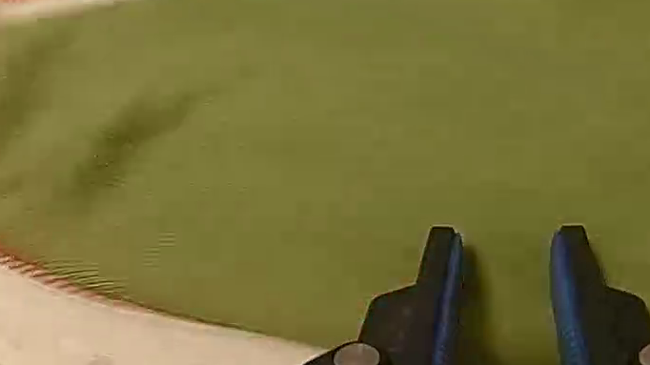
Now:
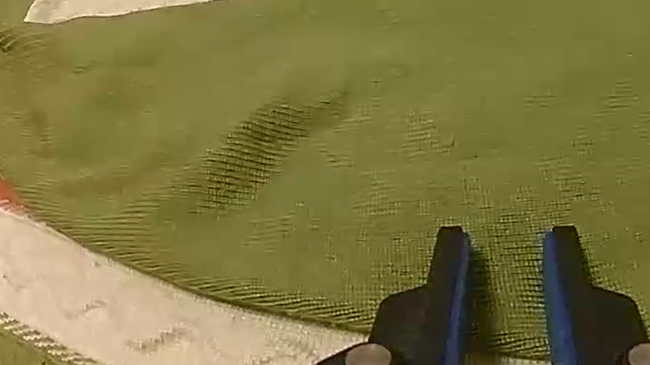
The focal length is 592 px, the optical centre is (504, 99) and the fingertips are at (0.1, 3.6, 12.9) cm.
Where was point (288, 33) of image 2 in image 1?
[181, 37]
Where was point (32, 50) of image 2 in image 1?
out of view
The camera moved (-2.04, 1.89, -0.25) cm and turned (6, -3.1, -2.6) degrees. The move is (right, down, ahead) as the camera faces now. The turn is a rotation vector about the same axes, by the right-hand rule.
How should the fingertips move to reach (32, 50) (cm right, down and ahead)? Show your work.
Same point in image 1: out of view, so can't triangulate
Estimated depth ≈ 20.0 cm
Right of the camera ≈ -20.9 cm
Down from the camera ≈ -2.2 cm
From the fingertips = (right, down, depth) - fingertips = (-20.9, -2.2, 20.0) - (0.1, 3.6, 12.9) = (-21.0, -5.8, 7.1) cm
Is that point where the fingertips would close? no
